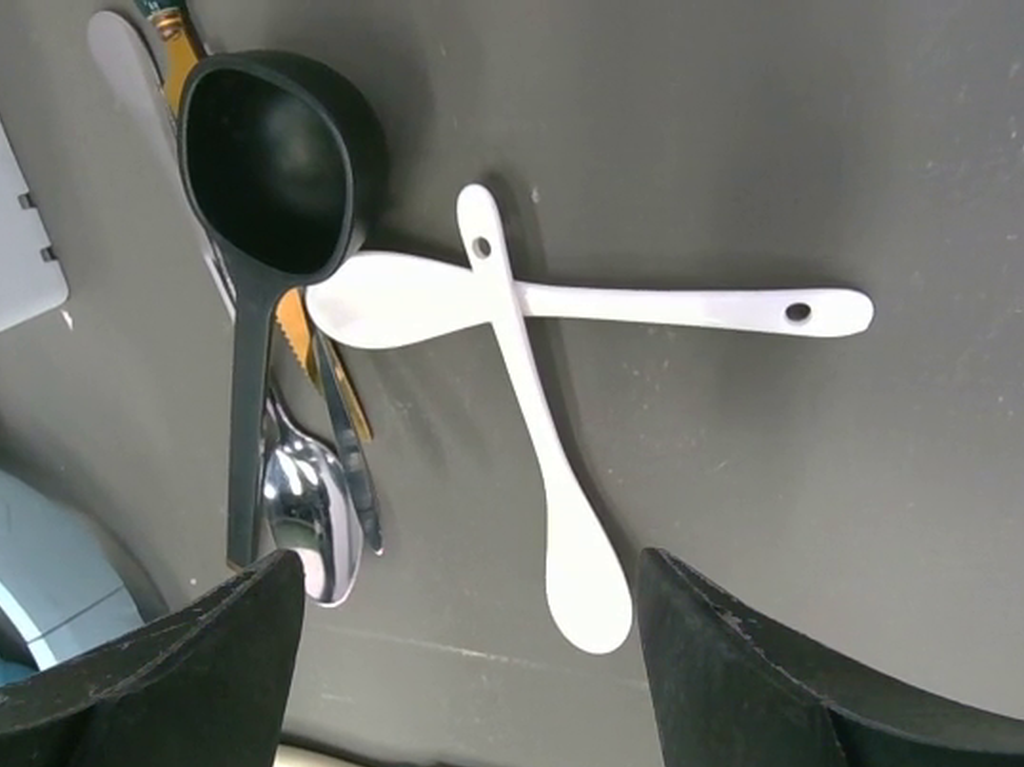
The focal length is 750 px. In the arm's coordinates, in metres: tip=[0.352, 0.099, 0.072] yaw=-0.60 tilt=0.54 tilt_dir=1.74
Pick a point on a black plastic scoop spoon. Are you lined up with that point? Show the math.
Black plastic scoop spoon: at (282, 143)
Where the gripper would land: (548, 453)
Offset right in the picture: about -0.062 m
Offset up in the picture: about 0.071 m
Picture right, in the arm's axes = (cos(yaw), sin(yaw)) = (cos(-0.60), sin(-0.60)) = (0.825, -0.565)
Picture up, in the arm's axes = (-sin(yaw), cos(yaw)) = (0.565, 0.825)
Move = offset right * picture right + offset up * picture up = -0.062 * (0.825, -0.565) + 0.071 * (0.565, 0.825) = (-0.011, 0.094) m
Goal = tip + move = (0.352, 0.099) + (-0.011, 0.094) = (0.341, 0.193) m
Distance to move = sqrt((-0.011)^2 + 0.094^2) = 0.095 m
Lined up (within 0.02 m)? 0.095 >= 0.02, so no
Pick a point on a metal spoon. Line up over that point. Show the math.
Metal spoon: at (307, 499)
Where the gripper would land: (548, 453)
Offset right in the picture: about -0.072 m
Offset up in the picture: about -0.029 m
Picture right, in the arm's axes = (cos(yaw), sin(yaw)) = (cos(-0.60), sin(-0.60)) = (0.825, -0.565)
Picture up, in the arm's axes = (-sin(yaw), cos(yaw)) = (0.565, 0.825)
Move = offset right * picture right + offset up * picture up = -0.072 * (0.825, -0.565) + (-0.029) * (0.565, 0.825) = (-0.076, 0.017) m
Goal = tip + move = (0.352, 0.099) + (-0.076, 0.017) = (0.276, 0.116) m
Distance to move = sqrt((-0.076)^2 + 0.017^2) = 0.078 m
Lined up to begin with (within 0.02 m)? 0.078 >= 0.02, so no
